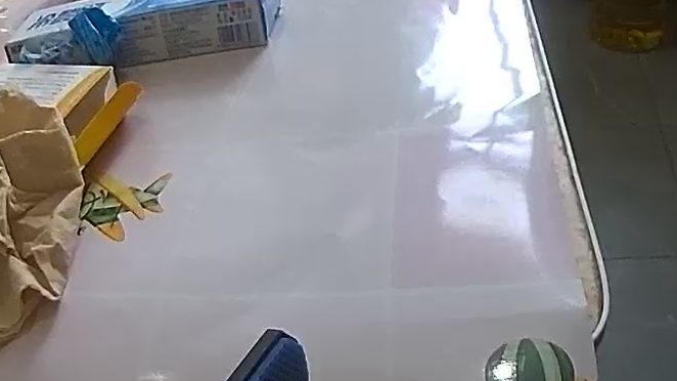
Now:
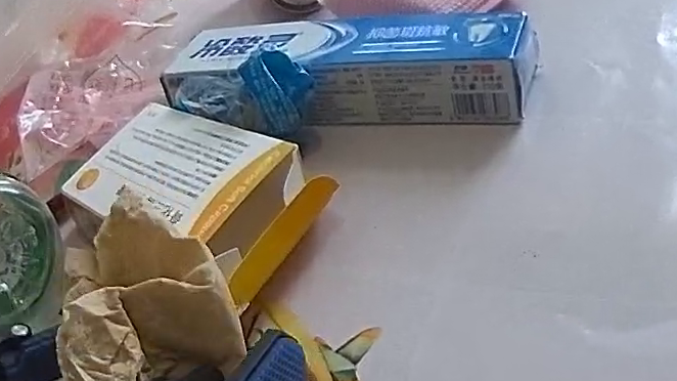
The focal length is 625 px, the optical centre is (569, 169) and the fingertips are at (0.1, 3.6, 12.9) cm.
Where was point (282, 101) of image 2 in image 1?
[100, 42]
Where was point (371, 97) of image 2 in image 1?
[161, 38]
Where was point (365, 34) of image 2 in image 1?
out of view
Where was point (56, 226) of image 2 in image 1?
out of view
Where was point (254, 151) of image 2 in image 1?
[82, 74]
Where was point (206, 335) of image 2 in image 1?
[56, 169]
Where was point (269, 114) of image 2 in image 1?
[91, 52]
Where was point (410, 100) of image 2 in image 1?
[189, 37]
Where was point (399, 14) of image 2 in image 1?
out of view
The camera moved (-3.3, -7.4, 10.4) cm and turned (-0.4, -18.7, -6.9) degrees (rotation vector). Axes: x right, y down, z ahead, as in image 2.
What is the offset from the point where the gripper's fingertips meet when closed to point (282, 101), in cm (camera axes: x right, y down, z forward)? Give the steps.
Match in image 1: (100, 42)
Lens distortion: too large to triangulate
Depth by eye ≈ 25.9 cm
Right of the camera ≈ -12.9 cm
Down from the camera ≈ -3.0 cm
From the fingertips = (right, down, depth) − fingertips = (-12.9, -3.0, 25.9) − (0.1, 3.6, 12.9) = (-13.0, -6.6, 13.0) cm
Would closing now pinch that exact spot? no
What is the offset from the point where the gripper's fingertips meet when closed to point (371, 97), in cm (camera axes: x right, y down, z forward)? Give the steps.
Match in image 1: (161, 38)
Lens distortion: too large to triangulate
Depth by eye ≈ 28.6 cm
Right of the camera ≈ -9.4 cm
Down from the camera ≈ -3.4 cm
From the fingertips = (right, down, depth) − fingertips = (-9.4, -3.4, 28.6) − (0.1, 3.6, 12.9) = (-9.5, -7.0, 15.7) cm
Would closing now pinch that exact spot? no
